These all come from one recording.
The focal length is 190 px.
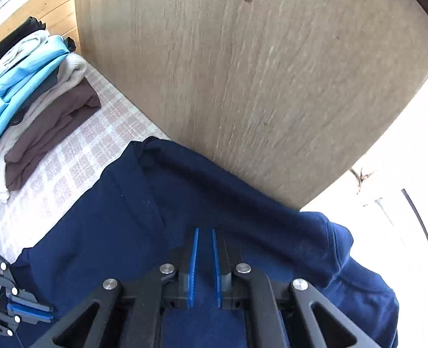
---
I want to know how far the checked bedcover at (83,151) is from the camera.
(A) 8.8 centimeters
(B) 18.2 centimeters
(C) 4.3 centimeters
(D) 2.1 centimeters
(B)
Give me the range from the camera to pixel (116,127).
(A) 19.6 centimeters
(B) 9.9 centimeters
(A)
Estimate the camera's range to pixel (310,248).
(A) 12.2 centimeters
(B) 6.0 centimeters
(A)
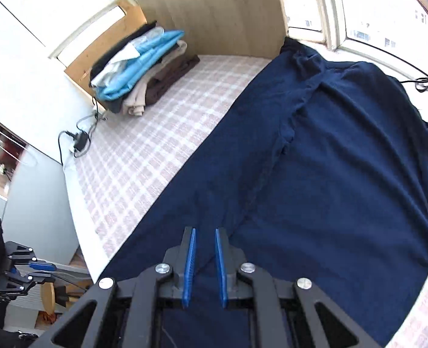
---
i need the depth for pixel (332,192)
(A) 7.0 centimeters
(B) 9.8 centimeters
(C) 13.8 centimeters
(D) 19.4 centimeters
(D)
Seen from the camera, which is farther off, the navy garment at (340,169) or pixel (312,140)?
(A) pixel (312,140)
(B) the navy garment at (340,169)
(A)
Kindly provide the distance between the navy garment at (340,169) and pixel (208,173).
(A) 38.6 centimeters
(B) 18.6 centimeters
(B)
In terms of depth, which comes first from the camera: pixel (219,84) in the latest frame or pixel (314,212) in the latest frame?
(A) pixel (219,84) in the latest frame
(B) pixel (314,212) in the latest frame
(B)
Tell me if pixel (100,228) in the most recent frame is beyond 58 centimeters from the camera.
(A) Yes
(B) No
(B)
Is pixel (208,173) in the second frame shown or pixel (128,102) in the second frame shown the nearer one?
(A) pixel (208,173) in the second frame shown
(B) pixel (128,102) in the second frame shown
(A)
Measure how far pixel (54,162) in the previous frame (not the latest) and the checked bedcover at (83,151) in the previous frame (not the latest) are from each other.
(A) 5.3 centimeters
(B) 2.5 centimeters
(A)
